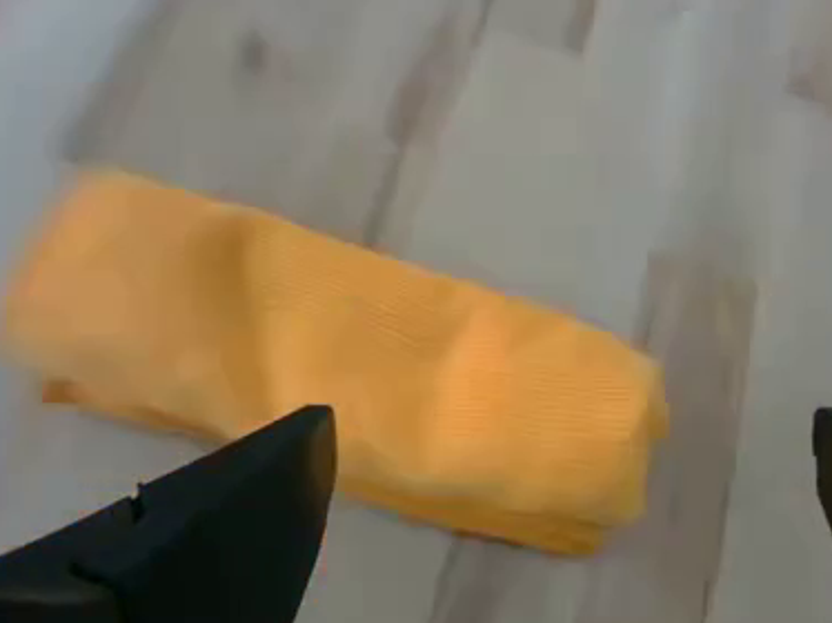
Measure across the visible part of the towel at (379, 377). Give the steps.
Real size ≈ 18.5 cm
Opposite edges: (23, 262), (645, 464)
Size in pixels = √((645 - 23)² + (464 - 262)²) = 654 px
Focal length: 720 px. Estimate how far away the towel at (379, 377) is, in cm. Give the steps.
Distance = focal length × real size / size in pixels = 720 × 18.5 / 654 = 20.4 cm
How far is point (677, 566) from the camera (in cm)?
23.4
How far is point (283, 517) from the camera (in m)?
0.087
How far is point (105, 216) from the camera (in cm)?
20.8
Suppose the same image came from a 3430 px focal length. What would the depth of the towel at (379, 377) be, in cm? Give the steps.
Distance = focal length × real size / size in pixels = 3430 × 18.5 / 654 = 97.0 cm
